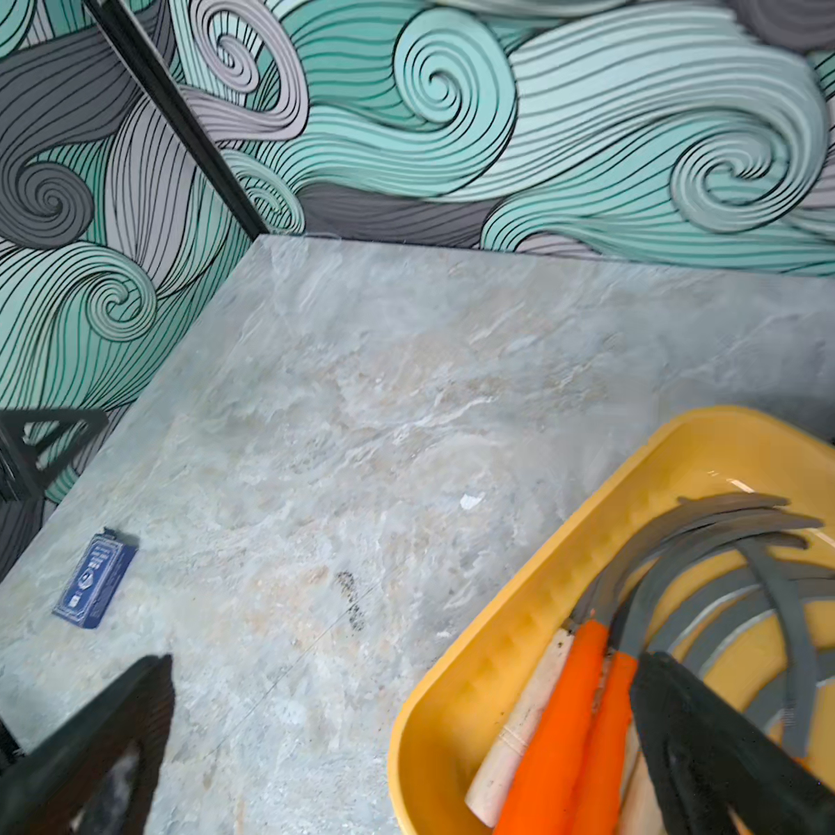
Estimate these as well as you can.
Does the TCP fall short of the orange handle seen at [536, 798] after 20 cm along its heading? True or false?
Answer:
False.
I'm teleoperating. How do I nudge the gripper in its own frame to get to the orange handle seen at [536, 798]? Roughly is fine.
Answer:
Measured from the fingertips in the tool frame, the orange handle seen at [536, 798] lies 9 cm to the right, 25 cm down and 10 cm forward.
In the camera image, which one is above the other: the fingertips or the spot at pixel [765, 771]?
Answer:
The fingertips appear above the spot at pixel [765, 771] in the camera image.
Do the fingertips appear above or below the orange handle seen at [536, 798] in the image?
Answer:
In the image, the fingertips are above the orange handle seen at [536, 798].
